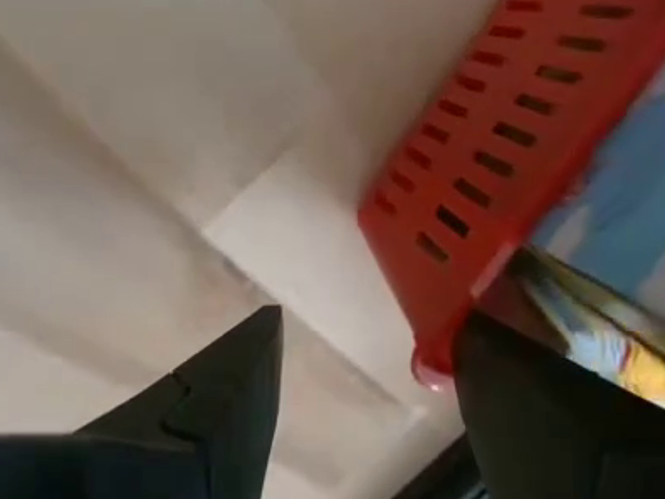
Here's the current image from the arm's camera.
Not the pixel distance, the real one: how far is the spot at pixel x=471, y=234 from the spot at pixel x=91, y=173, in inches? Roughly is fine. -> 3 inches.
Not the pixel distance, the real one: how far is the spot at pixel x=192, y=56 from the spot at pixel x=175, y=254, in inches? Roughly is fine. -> 2 inches.
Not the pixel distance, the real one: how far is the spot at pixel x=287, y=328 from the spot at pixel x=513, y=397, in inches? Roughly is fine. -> 4 inches.
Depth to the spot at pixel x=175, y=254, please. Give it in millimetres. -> 134 millimetres.
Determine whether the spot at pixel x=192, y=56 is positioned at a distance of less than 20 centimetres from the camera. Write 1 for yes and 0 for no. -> 1
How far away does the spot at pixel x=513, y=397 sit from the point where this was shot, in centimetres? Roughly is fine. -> 8 centimetres.
